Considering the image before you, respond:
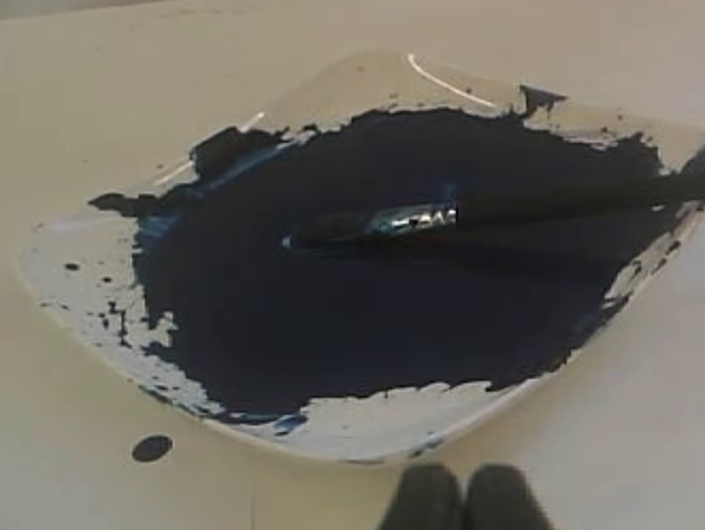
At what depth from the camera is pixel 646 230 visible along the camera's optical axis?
15.68 inches

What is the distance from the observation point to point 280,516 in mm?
338

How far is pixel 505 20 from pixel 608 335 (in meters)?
0.30

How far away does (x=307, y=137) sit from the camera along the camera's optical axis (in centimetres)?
52.9

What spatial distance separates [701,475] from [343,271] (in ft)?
0.57

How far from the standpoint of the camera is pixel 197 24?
2.320ft

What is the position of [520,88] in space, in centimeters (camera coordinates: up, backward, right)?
(8.5, -50.0, 8.1)

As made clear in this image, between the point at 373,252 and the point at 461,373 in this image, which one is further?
the point at 373,252

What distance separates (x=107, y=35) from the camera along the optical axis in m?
0.72

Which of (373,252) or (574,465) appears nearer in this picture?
(574,465)

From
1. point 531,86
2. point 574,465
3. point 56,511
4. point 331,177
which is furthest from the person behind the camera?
point 531,86

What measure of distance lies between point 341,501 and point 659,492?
0.327ft

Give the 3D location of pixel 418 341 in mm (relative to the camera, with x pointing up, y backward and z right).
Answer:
(-28, -387, 24)

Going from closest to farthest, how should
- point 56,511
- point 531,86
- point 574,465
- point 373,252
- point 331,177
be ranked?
point 574,465 < point 56,511 < point 373,252 < point 331,177 < point 531,86

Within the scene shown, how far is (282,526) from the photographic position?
335mm

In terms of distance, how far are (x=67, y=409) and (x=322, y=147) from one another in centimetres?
18.4

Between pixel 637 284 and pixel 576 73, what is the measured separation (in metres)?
0.21

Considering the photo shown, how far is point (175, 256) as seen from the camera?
46.6 cm

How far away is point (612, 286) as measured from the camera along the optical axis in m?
0.38

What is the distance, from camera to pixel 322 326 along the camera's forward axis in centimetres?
40.6

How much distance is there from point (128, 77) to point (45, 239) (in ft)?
0.72

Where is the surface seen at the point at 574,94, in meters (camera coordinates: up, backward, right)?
(0.087, -0.528, 0.113)

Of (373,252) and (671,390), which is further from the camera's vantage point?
(373,252)
